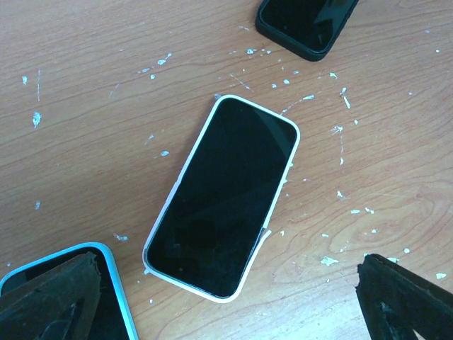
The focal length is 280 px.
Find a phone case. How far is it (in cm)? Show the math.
Position in the image: (265, 234)
Opposite edges: (183, 288), (269, 111)
Size in pixels = √((269 - 183)² + (288 - 111)²) = 197 px
Actual size ≈ 15.0 cm
Depth = focal length · actual size / size in pixels = 280 · 15.0 / 197 = 21.3 cm
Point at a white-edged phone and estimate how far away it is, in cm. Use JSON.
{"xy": [112, 324], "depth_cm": 18.8}
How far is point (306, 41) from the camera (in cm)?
24.8
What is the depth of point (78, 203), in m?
0.212
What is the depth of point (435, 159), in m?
0.241
